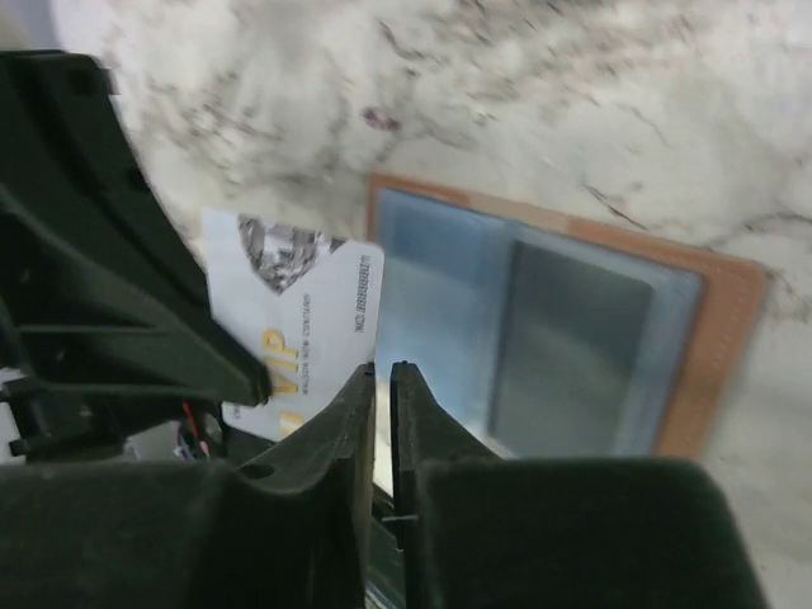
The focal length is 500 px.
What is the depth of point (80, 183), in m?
0.154
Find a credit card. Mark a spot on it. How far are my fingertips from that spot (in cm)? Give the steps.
Where the fingertips would meet: at (390, 373), depth ~ 14.9 cm
Credit card: at (305, 324), depth ~ 15.6 cm
Forward = object depth - fingertip depth = 15.6 - 14.9 = 0.7 cm
Right of the fingertips ~ -2.7 cm
Down from the fingertips ~ -1.4 cm
Straight-line distance = sqrt(forward**2 + right**2 + down**2) = sqrt(0.7**2 + (-2.7)**2 + (-1.4)**2) = 3.1 cm
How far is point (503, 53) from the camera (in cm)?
17.3
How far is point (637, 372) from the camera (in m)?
0.159
